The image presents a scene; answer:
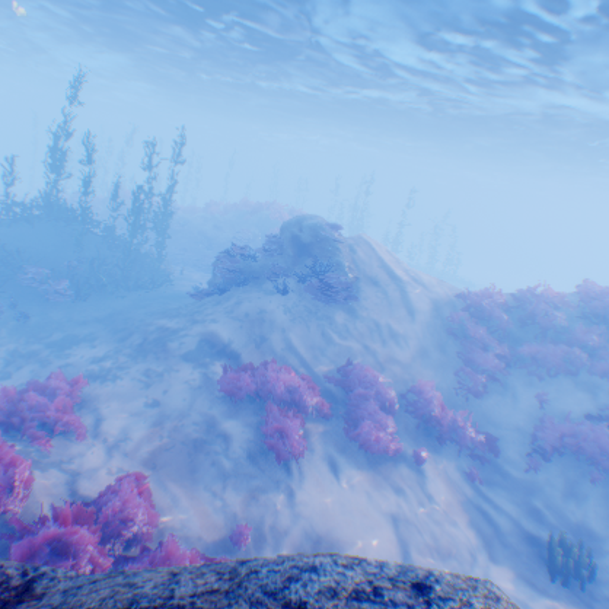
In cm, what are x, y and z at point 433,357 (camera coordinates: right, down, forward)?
(392, 158, 1489)

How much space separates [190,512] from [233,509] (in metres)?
0.81

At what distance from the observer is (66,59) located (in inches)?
1438

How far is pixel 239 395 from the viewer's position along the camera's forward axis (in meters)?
11.2

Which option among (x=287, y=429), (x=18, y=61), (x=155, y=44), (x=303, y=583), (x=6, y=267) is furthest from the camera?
(x=18, y=61)

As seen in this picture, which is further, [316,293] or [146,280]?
[146,280]

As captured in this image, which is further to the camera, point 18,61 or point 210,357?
point 18,61

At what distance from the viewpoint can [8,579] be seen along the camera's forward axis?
10.3 feet

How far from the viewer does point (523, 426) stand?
1370cm

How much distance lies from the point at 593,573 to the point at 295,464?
6483 mm

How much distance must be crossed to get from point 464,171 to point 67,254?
188 ft

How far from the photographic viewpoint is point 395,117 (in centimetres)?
3590

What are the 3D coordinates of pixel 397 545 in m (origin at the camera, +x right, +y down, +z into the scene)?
(1.75, 4.64, 9.61)

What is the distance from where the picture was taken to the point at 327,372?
1323cm

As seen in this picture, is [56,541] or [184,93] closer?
[56,541]

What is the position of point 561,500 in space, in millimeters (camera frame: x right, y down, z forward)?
(6110, 4640, 12048)

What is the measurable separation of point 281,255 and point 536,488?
10.2 m

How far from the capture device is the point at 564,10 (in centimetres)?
1450

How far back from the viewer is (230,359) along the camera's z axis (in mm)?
12896

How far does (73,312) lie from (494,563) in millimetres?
15138

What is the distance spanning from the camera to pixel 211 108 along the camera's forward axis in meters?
49.4

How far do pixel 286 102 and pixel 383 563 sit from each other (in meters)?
39.8

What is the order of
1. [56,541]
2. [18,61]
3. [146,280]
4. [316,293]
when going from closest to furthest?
1. [56,541]
2. [316,293]
3. [146,280]
4. [18,61]
